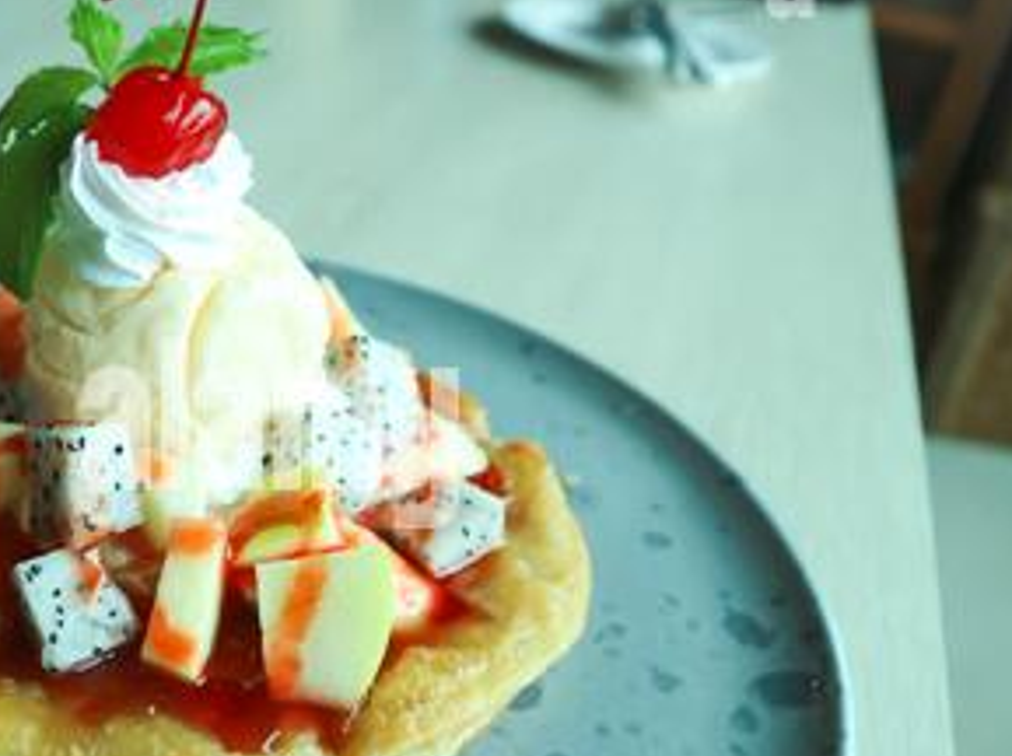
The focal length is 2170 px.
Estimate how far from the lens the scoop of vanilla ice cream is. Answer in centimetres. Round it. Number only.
42
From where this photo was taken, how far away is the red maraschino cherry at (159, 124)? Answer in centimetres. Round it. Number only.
40
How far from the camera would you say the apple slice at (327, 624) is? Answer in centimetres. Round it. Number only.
39
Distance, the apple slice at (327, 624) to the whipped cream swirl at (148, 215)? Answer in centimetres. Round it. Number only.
8
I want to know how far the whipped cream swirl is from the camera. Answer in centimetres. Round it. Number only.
40
